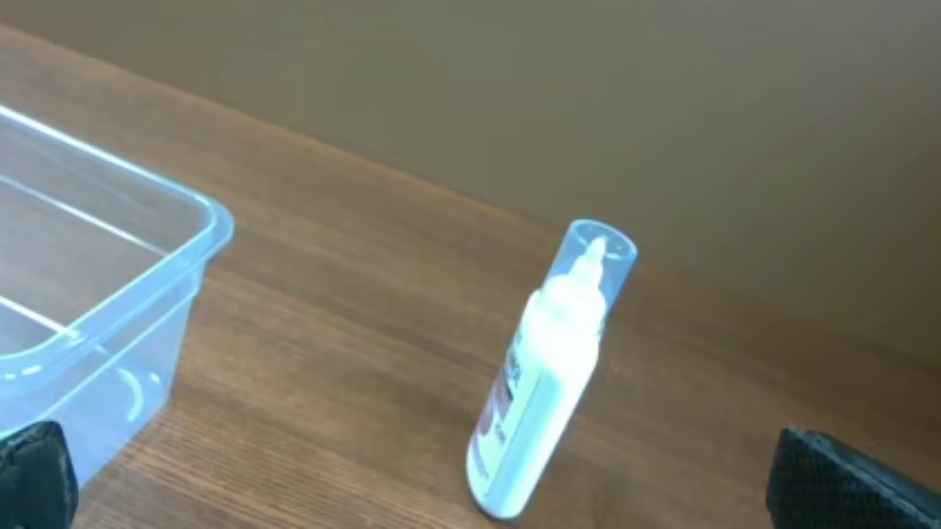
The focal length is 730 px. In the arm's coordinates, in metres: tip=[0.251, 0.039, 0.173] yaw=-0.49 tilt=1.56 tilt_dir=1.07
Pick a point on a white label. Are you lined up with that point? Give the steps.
White label: pixel (516, 384)
Going straight down, the gripper lands: below the picture
Offset right in the picture ≈ 0.071 m
Offset up in the picture ≈ 0.179 m
Picture right, in the arm's axes = (cos(yaw), sin(yaw)) = (cos(-0.49), sin(-0.49)) = (0.882, -0.471)
Picture up, in the arm's axes = (-sin(yaw), cos(yaw)) = (0.471, 0.882)
Move = offset right × picture right + offset up × picture up = 0.071 × (0.882, -0.471) + 0.179 × (0.471, 0.882) = (0.147, 0.124) m
New position = tip + move = (0.251, 0.039) + (0.147, 0.124) = (0.398, 0.163) m
Distance to move = √(0.147² + 0.124²) = 0.192 m
Lined up (within 0.02 m)? 0.192 ≥ 0.02, so no
